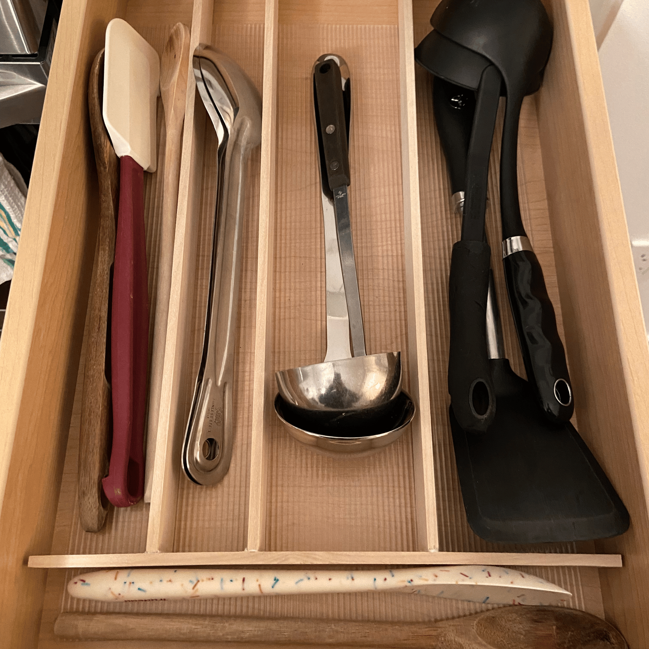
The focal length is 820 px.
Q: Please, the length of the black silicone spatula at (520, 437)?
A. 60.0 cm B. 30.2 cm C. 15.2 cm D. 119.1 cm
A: B.
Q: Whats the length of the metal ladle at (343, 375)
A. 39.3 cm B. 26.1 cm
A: B.
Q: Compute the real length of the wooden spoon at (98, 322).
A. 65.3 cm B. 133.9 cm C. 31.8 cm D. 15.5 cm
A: C.
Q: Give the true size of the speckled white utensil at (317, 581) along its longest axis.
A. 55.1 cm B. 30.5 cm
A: B.
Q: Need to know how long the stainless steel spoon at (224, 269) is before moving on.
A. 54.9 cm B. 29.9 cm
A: B.
